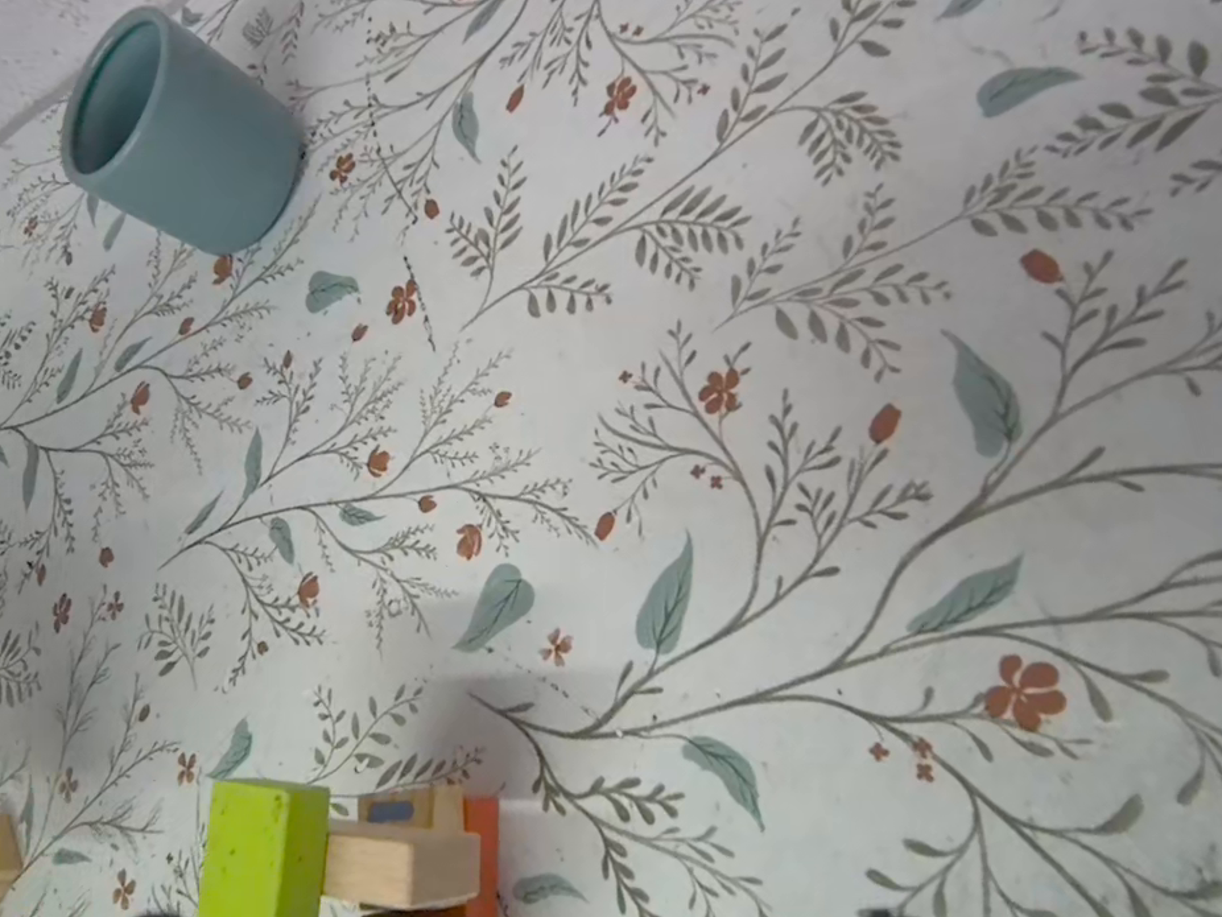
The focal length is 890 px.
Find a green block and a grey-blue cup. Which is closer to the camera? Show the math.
Green block: at (259, 913), depth ≈ 21.3 cm
Grey-blue cup: at (182, 136), depth ≈ 35.7 cm
Depths: 21.3 < 35.7
Closer to the camera: green block
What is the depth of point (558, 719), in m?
0.27
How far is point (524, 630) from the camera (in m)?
0.28
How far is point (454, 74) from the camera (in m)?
0.36
